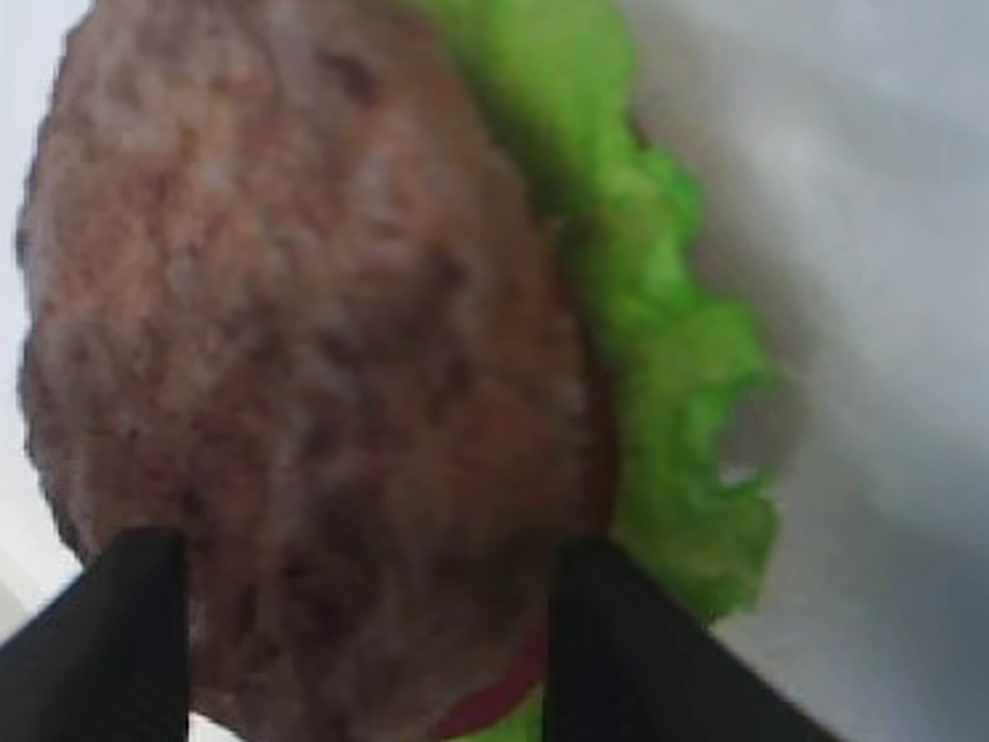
<question>How far past the fingertips, in the pointing direction, is the lettuce at pixel [527, 17]? I need it in inches.</question>
<answer>1.0</answer>
<question>In the wrist camera's image, what's the vertical gap between the lettuce at pixel [527, 17] and the gripper's pointing direction? I need it in inches. Use signs: + is down.</question>
<answer>-2.0</answer>
<question>Is the lettuce at pixel [527, 17] positioned to the left or right of the gripper in this frame?</question>
<answer>right</answer>
